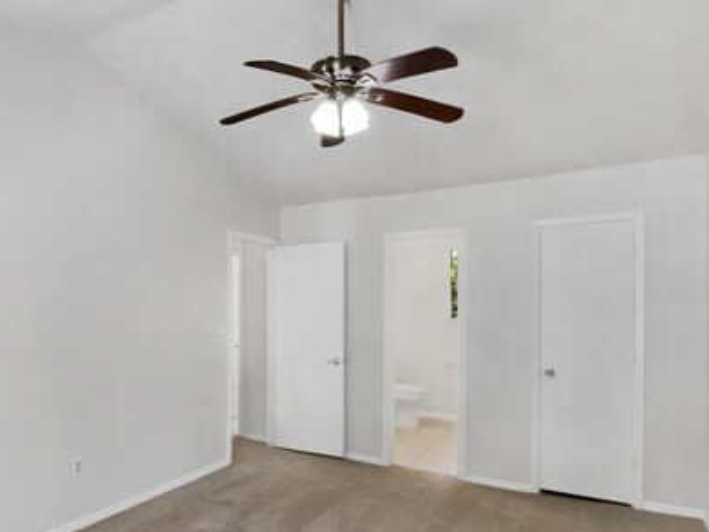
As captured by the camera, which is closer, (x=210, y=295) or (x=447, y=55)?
(x=447, y=55)

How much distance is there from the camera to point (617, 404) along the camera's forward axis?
3.95m

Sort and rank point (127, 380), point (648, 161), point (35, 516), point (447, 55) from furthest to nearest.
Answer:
point (648, 161), point (127, 380), point (35, 516), point (447, 55)

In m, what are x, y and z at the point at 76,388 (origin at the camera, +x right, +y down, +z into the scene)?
(-1.73, 0.75, 2.93)

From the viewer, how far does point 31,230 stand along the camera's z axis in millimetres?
2749

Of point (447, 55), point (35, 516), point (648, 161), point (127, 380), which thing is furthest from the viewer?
point (648, 161)

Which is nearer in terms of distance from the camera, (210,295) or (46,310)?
(46,310)

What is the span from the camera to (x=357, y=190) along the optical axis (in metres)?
4.75

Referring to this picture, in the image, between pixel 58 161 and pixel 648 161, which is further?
pixel 648 161

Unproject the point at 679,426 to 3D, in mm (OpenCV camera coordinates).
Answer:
(2162, 1119, 3835)

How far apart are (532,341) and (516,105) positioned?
67.6 inches

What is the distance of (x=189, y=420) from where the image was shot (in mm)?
3834

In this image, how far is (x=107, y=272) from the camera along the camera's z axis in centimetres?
322

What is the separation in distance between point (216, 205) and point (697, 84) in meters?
3.15

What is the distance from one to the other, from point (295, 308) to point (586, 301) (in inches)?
94.5

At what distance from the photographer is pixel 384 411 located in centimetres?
461

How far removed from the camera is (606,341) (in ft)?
13.2

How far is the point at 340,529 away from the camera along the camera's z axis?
3156 mm

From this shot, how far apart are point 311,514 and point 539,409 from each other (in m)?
1.92

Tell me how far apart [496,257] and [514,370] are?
34.9 inches

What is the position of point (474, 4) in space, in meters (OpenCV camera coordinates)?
(0.53, -1.20, 2.75)

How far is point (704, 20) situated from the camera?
9.33 ft

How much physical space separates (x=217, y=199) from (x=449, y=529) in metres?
3.03
